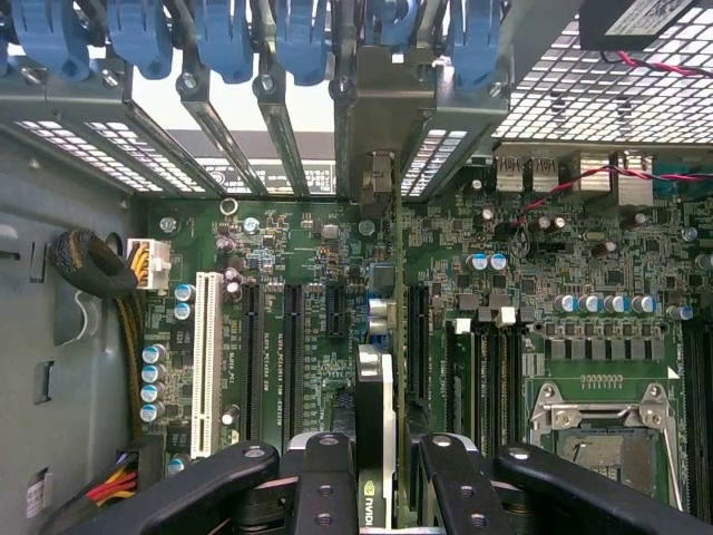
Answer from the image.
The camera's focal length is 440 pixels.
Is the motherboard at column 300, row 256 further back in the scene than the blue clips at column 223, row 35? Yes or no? yes
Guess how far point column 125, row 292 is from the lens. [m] Point column 125, row 292 lies at roughly 0.174 m from the camera.
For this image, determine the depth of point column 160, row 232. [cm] From the lens, point column 160, row 232 is about 22.0 cm away.
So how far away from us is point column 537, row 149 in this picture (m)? Point column 537, row 149 appears at a camera distance of 0.202 m.
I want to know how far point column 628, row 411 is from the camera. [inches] Looking through the camera, point column 628, row 411 is about 8.7 in away.
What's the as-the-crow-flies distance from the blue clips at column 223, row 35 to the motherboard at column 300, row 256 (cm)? The distance from the blue clips at column 223, row 35 to the motherboard at column 300, row 256 is 13.0 cm.
